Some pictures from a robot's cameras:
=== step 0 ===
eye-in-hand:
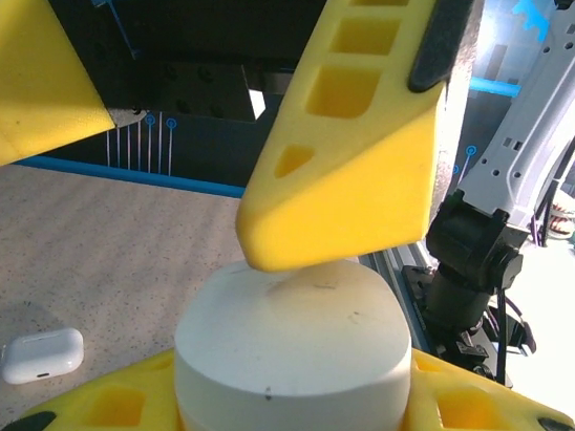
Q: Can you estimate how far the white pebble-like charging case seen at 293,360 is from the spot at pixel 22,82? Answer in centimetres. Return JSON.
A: {"value_cm": 11.6}
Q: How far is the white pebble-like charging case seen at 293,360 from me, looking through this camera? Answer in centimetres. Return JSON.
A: {"value_cm": 5.6}
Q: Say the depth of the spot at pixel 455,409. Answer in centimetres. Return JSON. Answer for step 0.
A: {"value_cm": 6.7}
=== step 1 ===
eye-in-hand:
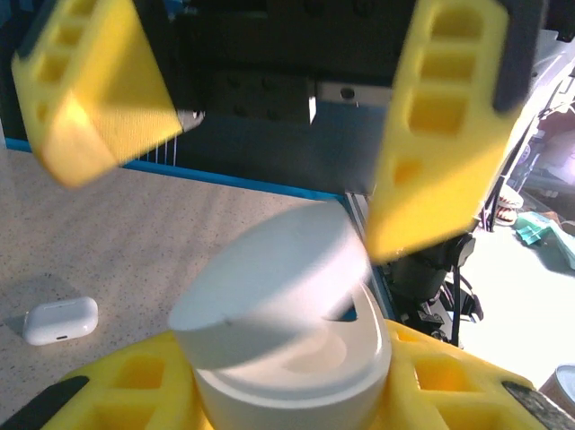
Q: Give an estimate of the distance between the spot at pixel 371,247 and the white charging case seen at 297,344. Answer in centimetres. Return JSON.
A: {"value_cm": 2.3}
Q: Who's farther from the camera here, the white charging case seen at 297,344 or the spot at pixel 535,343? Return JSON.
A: {"value": "spot at pixel 535,343"}
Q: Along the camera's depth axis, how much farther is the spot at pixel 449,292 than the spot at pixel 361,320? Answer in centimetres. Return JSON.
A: {"value_cm": 42.5}
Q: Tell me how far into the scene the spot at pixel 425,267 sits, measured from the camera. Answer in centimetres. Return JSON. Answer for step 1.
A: {"value_cm": 43.0}
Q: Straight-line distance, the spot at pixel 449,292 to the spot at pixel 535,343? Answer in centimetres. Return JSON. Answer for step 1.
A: {"value_cm": 11.8}
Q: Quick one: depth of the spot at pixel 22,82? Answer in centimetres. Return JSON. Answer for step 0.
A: {"value_cm": 11.8}
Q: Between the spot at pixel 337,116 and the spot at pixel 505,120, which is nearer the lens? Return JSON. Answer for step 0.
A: {"value": "spot at pixel 337,116"}
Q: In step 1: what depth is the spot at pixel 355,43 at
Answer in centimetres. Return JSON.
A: {"value_cm": 11.9}
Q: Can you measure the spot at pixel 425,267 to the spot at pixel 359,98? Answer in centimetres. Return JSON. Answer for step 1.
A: {"value_cm": 34.3}
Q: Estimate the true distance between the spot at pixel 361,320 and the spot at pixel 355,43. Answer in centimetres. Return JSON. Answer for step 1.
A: {"value_cm": 9.3}
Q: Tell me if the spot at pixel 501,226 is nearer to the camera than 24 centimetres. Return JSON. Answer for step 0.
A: {"value": false}
